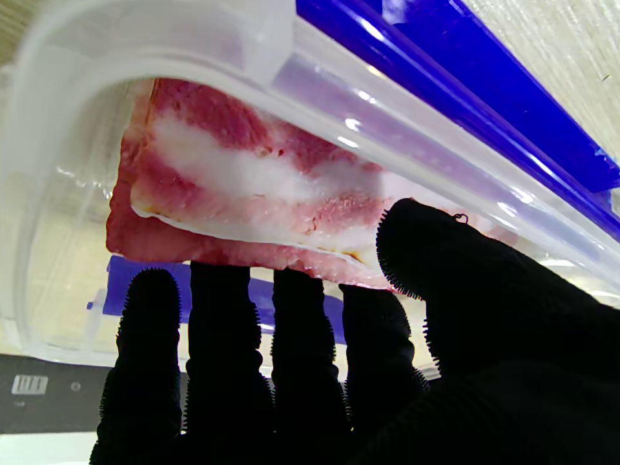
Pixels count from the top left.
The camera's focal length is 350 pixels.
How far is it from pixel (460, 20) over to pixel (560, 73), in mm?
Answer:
Somewhere around 49 millimeters.
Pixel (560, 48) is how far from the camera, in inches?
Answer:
4.4 inches from the camera.
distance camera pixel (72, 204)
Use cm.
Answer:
It's 15.6 centimeters away.
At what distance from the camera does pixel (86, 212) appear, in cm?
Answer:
16.2 centimeters.
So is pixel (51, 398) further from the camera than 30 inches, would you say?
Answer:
no
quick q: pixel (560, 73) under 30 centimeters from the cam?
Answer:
yes
